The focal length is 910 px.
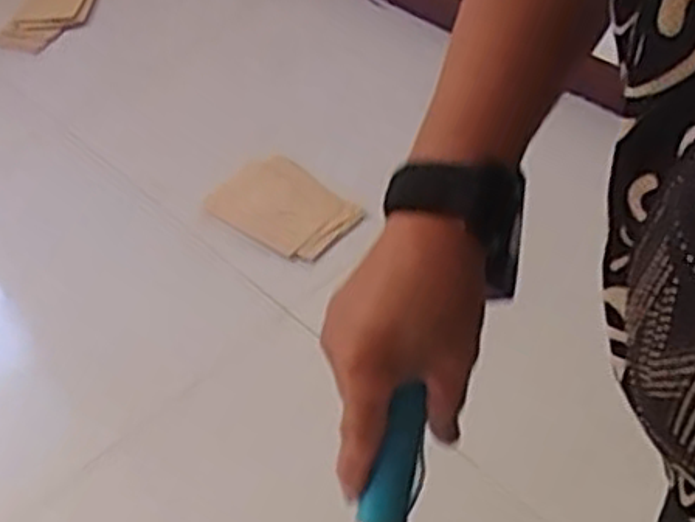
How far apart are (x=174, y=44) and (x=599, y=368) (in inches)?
57.30

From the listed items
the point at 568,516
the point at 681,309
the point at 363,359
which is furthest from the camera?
the point at 568,516

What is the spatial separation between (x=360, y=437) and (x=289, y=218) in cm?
133.9

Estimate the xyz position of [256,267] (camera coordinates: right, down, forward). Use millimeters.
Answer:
(-170, 13, 1686)

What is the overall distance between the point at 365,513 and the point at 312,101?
1.843 meters

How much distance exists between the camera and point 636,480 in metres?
1.251

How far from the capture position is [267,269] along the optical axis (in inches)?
66.25

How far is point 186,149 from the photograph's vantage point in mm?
2183

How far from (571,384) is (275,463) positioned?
45.4 cm

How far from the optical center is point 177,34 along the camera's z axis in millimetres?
2329

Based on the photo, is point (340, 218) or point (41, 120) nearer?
point (340, 218)

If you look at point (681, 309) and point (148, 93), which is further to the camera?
point (148, 93)

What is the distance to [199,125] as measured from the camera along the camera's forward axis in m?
2.219

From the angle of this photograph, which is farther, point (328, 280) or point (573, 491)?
point (328, 280)

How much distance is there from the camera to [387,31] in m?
2.255

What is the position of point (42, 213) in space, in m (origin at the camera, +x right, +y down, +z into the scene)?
(-0.702, -0.109, 2.050)

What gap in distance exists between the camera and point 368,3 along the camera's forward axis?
7.526 ft

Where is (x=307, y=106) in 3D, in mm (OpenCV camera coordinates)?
(-99, -378, 2235)

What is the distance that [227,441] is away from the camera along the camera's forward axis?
140.8 centimetres

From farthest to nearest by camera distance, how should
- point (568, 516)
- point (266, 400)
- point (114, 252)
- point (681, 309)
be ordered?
1. point (114, 252)
2. point (266, 400)
3. point (568, 516)
4. point (681, 309)

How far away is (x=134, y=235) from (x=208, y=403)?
655mm

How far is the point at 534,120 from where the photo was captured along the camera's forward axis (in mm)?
456

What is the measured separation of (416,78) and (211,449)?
1.142 m
